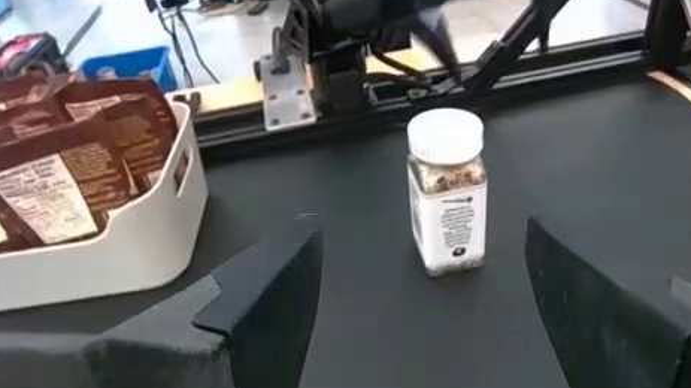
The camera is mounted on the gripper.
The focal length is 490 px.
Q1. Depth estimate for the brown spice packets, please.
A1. The camera is 0.297 meters from the brown spice packets.

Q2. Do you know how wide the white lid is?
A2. Approximately 0.044 meters.

